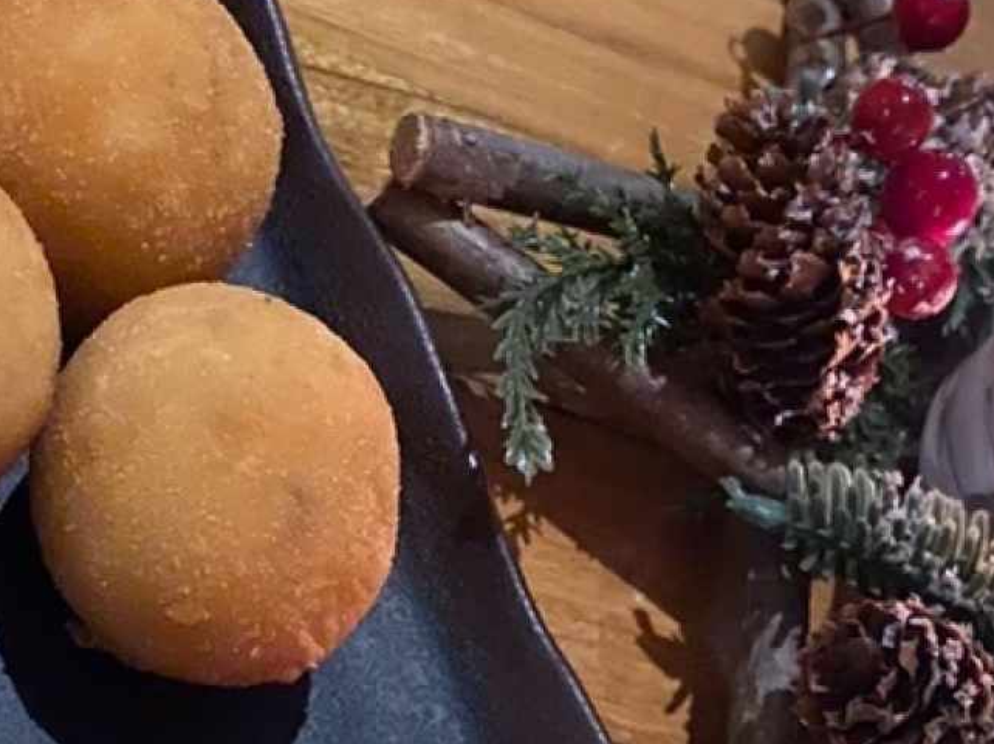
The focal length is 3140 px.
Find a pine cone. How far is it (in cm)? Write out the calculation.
Location: (793, 266)
Edges: (770, 88), (813, 436)
Apparent span = sqrt((813 - 770)^2 + (436 - 88)^2) = 351 px
True span: about 4.4 cm
Depth = focal length * true span / apparent span = 3140 * 4.4 / 351 = 39.4 cm
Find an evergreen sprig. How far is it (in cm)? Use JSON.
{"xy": [942, 565], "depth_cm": 38.6}
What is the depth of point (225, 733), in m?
0.352
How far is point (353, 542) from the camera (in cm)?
34.3
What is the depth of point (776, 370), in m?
0.393
